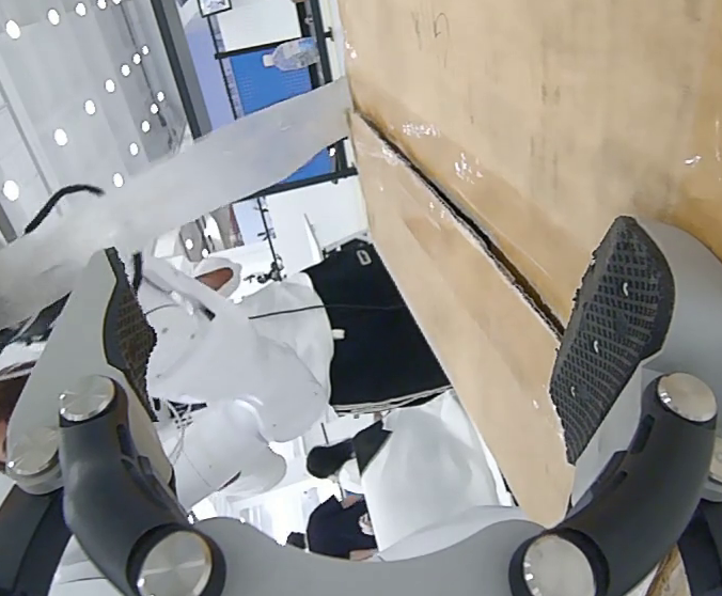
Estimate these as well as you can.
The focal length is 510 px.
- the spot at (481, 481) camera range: 67.3 in.
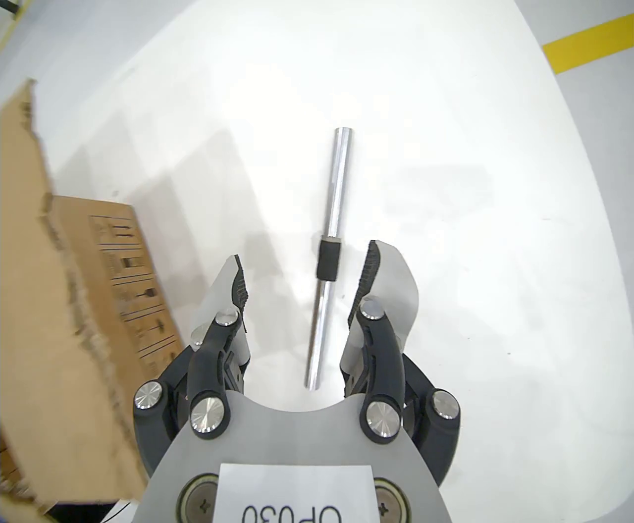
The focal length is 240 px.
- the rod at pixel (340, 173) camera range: 7.3 in.
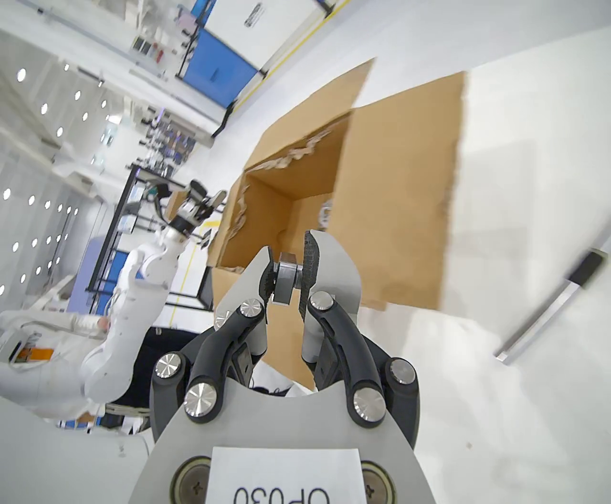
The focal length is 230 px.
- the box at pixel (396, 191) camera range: 8.4 in.
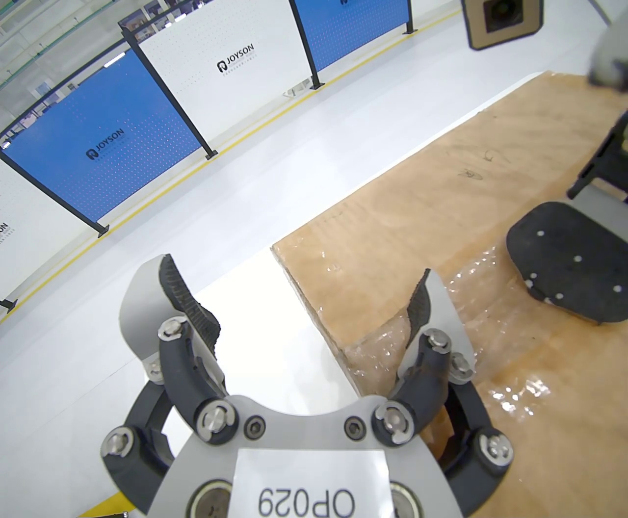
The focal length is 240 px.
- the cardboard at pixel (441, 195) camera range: 6.2 in.
